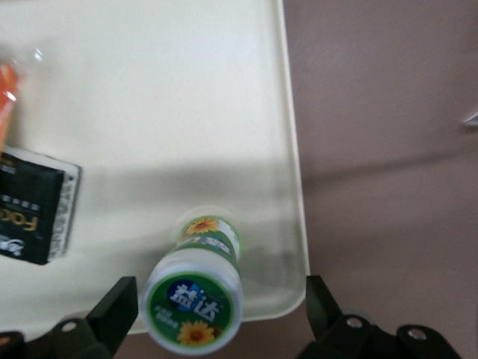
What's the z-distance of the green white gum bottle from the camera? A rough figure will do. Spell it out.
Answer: fourteen centimetres
